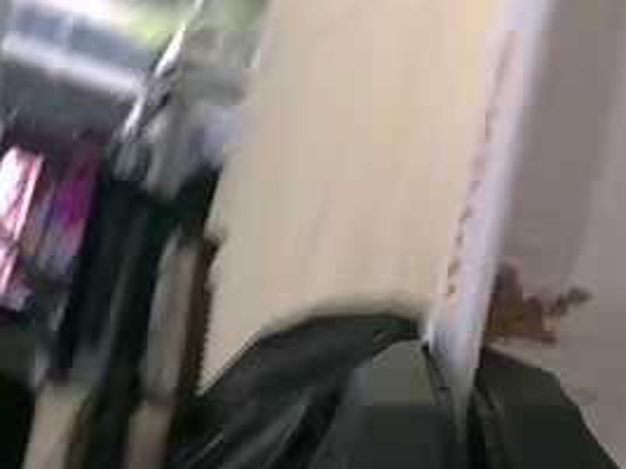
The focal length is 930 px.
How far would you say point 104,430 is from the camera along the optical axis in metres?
0.186

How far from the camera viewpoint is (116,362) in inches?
7.41

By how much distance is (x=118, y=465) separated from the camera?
0.605ft

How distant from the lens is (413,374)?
0.264ft

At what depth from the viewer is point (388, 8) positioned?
19.02 inches

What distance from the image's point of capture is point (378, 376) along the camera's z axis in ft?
0.263

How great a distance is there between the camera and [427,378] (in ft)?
0.261

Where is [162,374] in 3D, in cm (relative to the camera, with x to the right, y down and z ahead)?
(-3.0, 2.9, 18.9)

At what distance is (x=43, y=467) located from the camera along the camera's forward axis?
0.186m

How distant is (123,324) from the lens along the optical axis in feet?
0.619

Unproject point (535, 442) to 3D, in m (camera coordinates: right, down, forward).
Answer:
(0.017, 0.016, 0.070)

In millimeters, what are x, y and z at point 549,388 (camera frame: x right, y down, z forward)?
(20, 13, 78)

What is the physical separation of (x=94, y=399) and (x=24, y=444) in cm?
1.6
